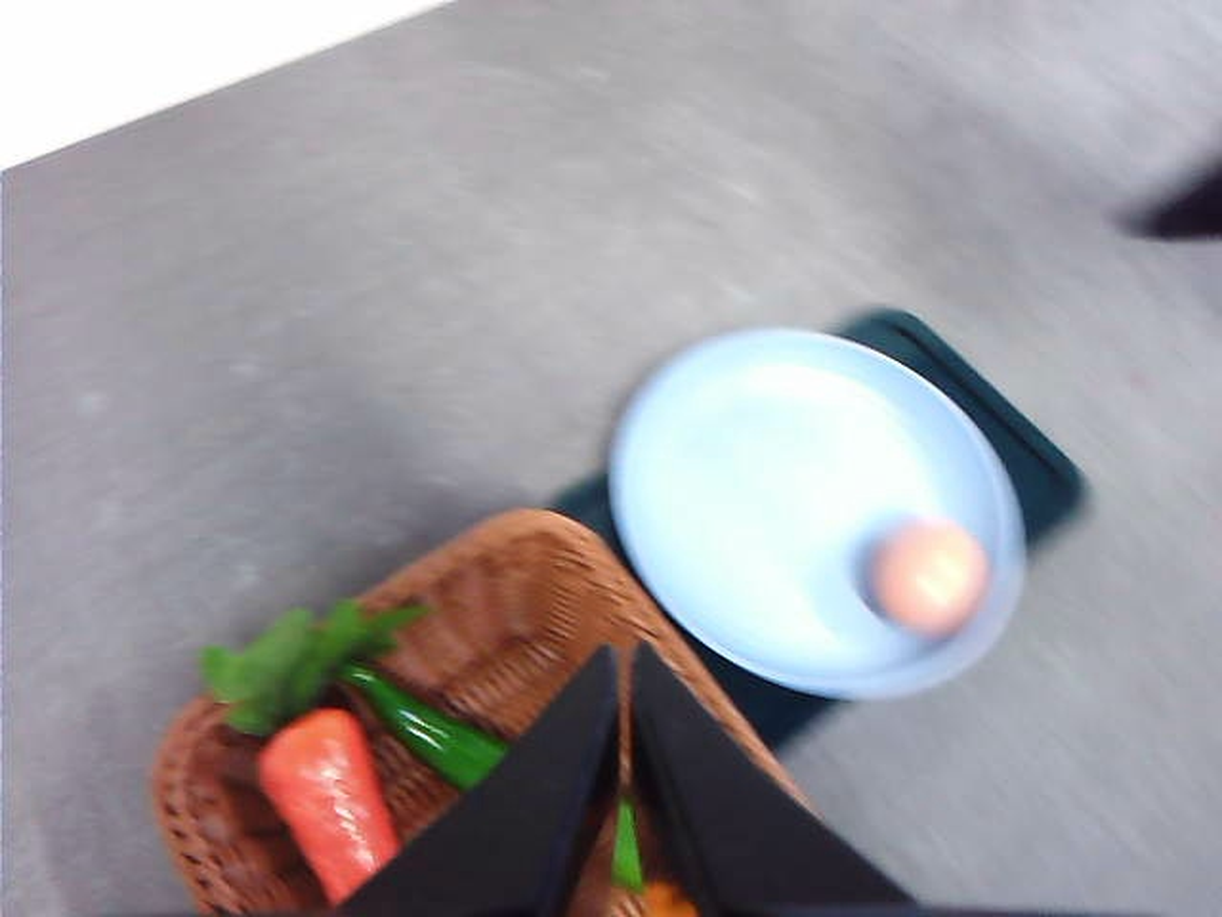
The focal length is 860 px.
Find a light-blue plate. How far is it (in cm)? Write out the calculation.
Pixel: (774, 449)
Edge pixels: (624, 416), (1012, 610)
Size in the image = sqrt((1012 - 624)^2 + (610 - 416)^2) = 434 px
True size: about 22.9 cm
Distance = focal length * true size / size in the image = 860 * 22.9 / 434 = 45.4 cm
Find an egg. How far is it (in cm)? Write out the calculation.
Pixel: (930, 568)
Edge pixels: (903, 625), (954, 524)
Size in the image = sqrt((954 - 903)^2 + (625 - 524)^2) = 113 px
True size: about 5.7 cm
Distance = focal length * true size / size in the image = 860 * 5.7 / 113 = 43.4 cm
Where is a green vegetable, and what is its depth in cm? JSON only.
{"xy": [273, 679], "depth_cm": 34.1}
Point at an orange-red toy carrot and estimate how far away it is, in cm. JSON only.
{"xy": [316, 765], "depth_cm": 32.6}
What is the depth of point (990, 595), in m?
0.440
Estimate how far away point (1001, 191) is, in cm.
61.8
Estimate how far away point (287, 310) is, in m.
0.525
